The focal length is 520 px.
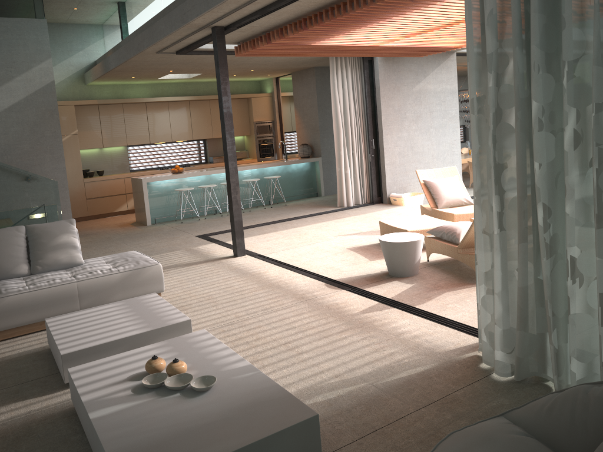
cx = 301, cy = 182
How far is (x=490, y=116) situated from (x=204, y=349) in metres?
2.27

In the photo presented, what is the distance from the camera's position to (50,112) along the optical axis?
891cm

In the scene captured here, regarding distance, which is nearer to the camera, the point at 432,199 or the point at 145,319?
the point at 145,319

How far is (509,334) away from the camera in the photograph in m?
3.11

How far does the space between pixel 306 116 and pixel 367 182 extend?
2.70 meters

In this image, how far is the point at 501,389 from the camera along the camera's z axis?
302cm

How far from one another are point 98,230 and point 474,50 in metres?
8.48

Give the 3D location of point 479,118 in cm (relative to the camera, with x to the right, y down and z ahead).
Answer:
(107, -39, 312)

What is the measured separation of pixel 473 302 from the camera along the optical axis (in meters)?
4.52

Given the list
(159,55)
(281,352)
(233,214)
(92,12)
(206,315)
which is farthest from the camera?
(92,12)

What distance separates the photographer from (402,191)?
34.2 ft

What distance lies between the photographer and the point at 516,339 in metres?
3.06

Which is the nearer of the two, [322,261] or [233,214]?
[322,261]

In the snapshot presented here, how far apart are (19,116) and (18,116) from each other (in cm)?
1

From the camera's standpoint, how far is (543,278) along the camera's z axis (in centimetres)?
286

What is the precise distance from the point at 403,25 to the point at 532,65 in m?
3.97

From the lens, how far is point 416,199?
395 inches

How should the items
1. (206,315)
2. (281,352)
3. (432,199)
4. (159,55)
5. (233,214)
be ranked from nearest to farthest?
(281,352) → (206,315) → (233,214) → (432,199) → (159,55)

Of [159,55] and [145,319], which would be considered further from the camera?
[159,55]

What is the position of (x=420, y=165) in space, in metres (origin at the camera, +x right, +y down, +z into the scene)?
(2.45, -0.34, 10.67)

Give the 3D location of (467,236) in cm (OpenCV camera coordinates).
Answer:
(164, 54, 513)

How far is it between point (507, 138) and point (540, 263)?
2.47 ft

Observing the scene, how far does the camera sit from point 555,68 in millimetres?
2739
